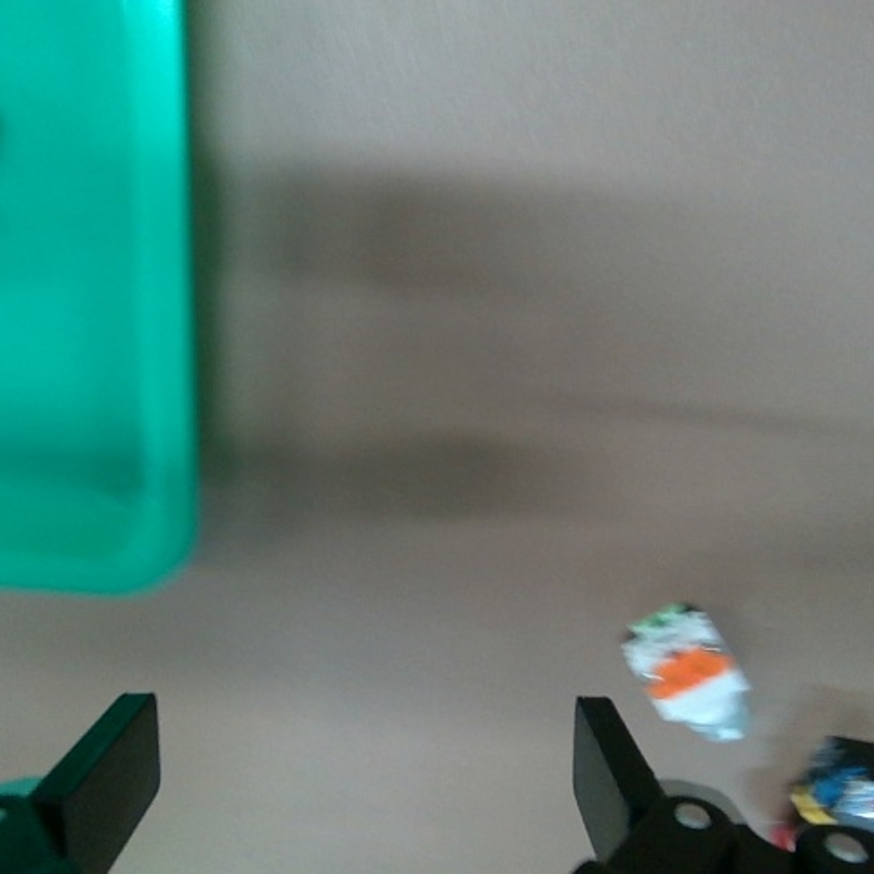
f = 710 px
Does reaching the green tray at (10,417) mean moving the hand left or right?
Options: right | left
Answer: left
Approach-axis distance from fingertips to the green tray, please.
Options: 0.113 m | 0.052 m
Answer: 0.113 m
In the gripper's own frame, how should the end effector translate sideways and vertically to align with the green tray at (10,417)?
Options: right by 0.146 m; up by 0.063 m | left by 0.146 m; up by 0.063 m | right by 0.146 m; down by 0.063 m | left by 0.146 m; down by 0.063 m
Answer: left by 0.146 m; up by 0.063 m
